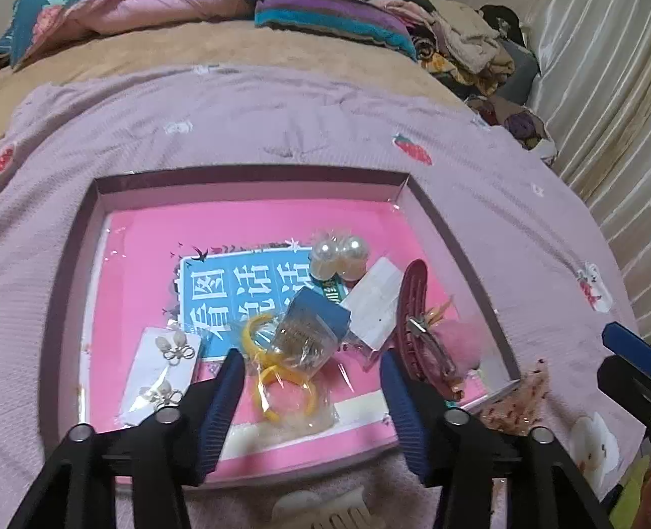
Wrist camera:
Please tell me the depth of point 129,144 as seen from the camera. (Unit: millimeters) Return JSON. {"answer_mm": 272}
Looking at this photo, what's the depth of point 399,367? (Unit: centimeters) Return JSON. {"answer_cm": 10.4}
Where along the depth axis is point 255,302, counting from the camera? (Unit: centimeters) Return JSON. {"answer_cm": 20.7}
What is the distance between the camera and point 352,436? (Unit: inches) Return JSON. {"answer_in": 6.6}
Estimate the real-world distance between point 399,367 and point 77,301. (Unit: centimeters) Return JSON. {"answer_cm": 20.5}
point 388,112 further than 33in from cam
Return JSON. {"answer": false}
